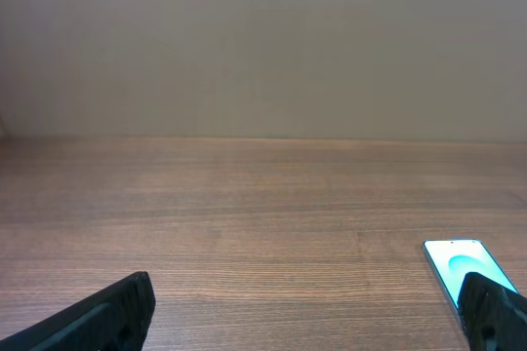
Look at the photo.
Compute the distance along the gripper's forward axis from the finger tips to the phone @ (458,256).
[A] 10.3 centimeters
[B] 39.2 centimeters
[C] 5.3 centimeters
[D] 20.1 centimeters
Answer: D
teleop check: sideways distance from claw to the phone @ (458,256)?
[A] 16.3 centimeters left
[B] 16.3 centimeters right
Answer: B
